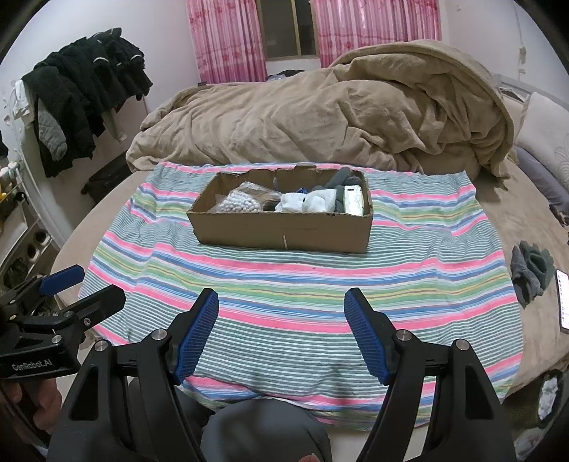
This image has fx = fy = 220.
- At what distance from the camera does the spot at pixel 237,112 appear, in mm?
- 580 mm
- Tell me the distance from the viewpoint to the spot at pixel 204,120. Measure in mm.
- 565 mm
- Is the spot at pixel 405,341 nearer the camera than the spot at pixel 225,247, or is it the reverse?
- the spot at pixel 405,341
- Which is farther from the spot the photo was taken from, the spot at pixel 266,367 or the spot at pixel 395,351?
- the spot at pixel 266,367
- Give the depth of the spot at pixel 442,217 relative to the camera. Measure in mm.
- 339 mm
- Report the point-to-point distance between the spot at pixel 395,351 and the spot at pixel 237,112. Measure in mm.
- 681 mm
